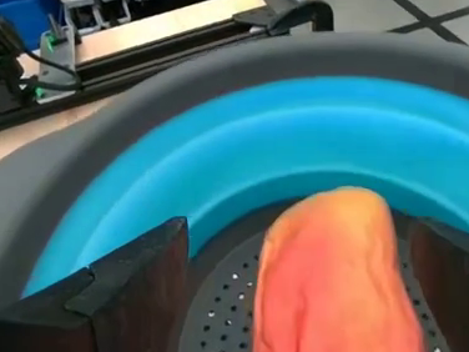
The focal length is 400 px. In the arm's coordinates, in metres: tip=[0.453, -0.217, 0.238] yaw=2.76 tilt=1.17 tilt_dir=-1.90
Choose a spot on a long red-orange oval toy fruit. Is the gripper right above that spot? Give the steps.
Long red-orange oval toy fruit: at (338, 336)
Spot straight below the gripper: (302, 279)
Gap right in the picture ~ 0.008 m
Gap up in the picture ~ -0.018 m
Picture right, in the arm's axes = (cos(yaw), sin(yaw)) = (cos(2.76), sin(2.76)) = (-0.928, 0.372)
Picture up, in the arm's axes = (-sin(yaw), cos(yaw)) = (-0.372, -0.928)
Move = gap right * picture right + gap up * picture up = 0.008 * (-0.928, 0.372) + (-0.018) * (-0.372, -0.928) = (-0.001, 0.020) m
New position = tip + move = (0.453, -0.217) + (-0.001, 0.020) = (0.452, -0.197) m
Distance to move = sqrt((-0.001)**2 + 0.020**2) = 0.02002 m
Lined up (within 0.02 m)? 0.02002 >= 0.02, so no
